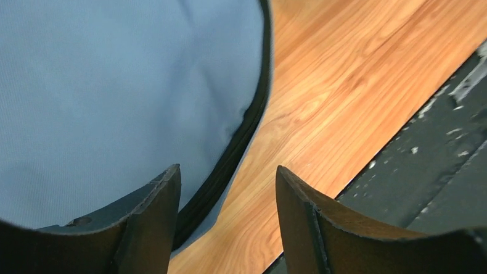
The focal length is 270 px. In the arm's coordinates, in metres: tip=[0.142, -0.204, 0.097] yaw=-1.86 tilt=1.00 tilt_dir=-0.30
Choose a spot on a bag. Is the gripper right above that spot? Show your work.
Bag: pixel (117, 76)
Where the gripper would land: (226, 170)
Offset right in the image ~ -0.094 m
Offset up in the image ~ 0.078 m
Image right, in the arm's axes = (cos(yaw), sin(yaw)) = (cos(-1.86), sin(-1.86)) = (-0.285, -0.958)
Image up, in the arm's axes = (-sin(yaw), cos(yaw)) = (0.958, -0.285)
Move = offset right * image right + offset up * image up = -0.094 * (-0.285, -0.958) + 0.078 * (0.958, -0.285) = (0.102, 0.068) m
Target = tip + move = (0.142, -0.204) + (0.102, 0.068) = (0.244, -0.136) m
Distance to move = sqrt(0.102**2 + 0.068**2) = 0.123 m
Lined up (within 0.02 m)? 0.123 >= 0.02, so no
